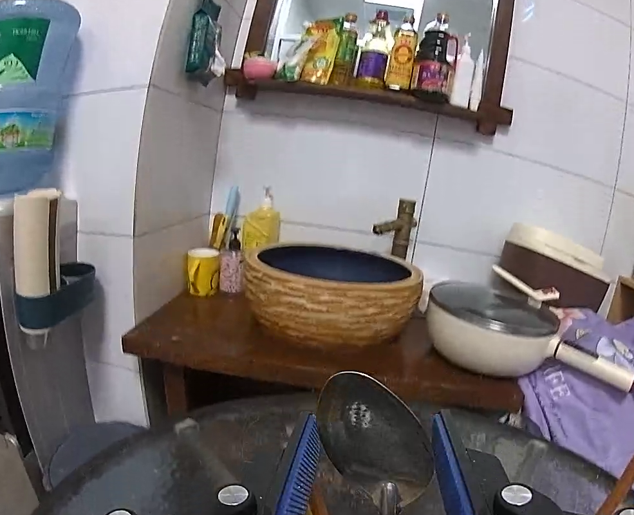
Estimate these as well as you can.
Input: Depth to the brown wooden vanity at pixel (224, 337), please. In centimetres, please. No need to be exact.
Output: Maybe 76 cm.
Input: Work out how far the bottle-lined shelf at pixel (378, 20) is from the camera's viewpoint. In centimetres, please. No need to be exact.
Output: 90 cm, roughly.
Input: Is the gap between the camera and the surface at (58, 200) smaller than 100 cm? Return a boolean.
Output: true
